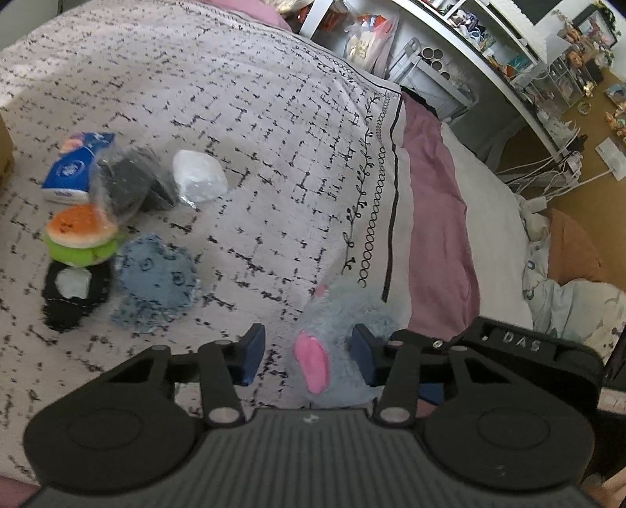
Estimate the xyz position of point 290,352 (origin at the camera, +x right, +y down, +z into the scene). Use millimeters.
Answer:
(-15, 70, 215)

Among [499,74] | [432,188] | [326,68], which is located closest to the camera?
[432,188]

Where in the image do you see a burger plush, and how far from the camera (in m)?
(80, 231), 0.139 m

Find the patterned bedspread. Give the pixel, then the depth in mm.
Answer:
(254, 117), 299 mm

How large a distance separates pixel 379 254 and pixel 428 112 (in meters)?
0.457

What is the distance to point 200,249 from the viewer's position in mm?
212

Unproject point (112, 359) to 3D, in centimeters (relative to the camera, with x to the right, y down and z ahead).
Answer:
(-12.8, 6.4, 14.9)

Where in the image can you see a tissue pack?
(74,167)

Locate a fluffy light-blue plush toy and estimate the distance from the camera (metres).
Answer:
(344,317), 0.183 metres

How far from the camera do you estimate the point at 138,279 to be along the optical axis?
0.541ft

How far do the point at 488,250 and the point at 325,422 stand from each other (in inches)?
20.54

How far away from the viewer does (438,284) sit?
12.02 inches

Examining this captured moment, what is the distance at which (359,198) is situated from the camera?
32.3cm

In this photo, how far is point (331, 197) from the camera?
302 millimetres

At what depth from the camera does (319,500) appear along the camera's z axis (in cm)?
3.7

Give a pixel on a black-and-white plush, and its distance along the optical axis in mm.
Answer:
(72,293), 136 mm

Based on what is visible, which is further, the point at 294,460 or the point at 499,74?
the point at 499,74

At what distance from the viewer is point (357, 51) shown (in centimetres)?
73.5

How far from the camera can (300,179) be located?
29.7cm

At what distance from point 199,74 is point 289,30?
16.17 inches

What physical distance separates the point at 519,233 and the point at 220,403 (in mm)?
767

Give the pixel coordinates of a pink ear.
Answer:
[313,359]

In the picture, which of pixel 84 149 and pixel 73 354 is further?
pixel 84 149
